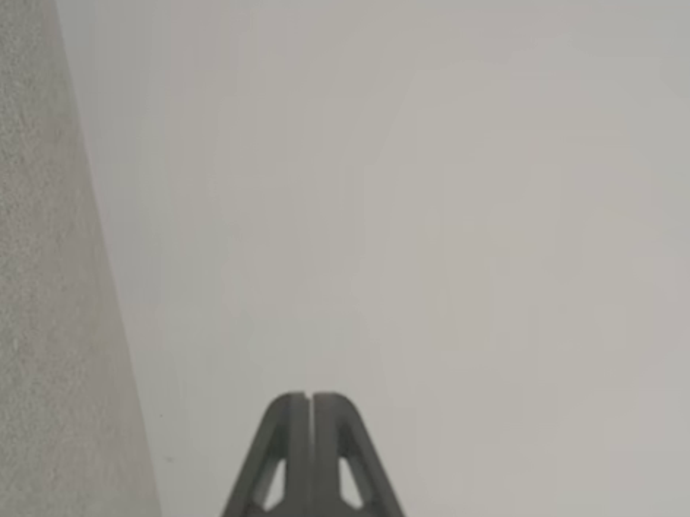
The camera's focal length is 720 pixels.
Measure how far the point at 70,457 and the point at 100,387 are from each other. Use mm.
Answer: 56
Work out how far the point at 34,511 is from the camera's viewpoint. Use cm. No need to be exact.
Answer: 29
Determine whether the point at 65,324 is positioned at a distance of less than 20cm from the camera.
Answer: no
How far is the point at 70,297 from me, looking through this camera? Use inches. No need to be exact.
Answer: 14
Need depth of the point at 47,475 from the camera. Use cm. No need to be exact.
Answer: 31
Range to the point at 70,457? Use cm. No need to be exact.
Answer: 33
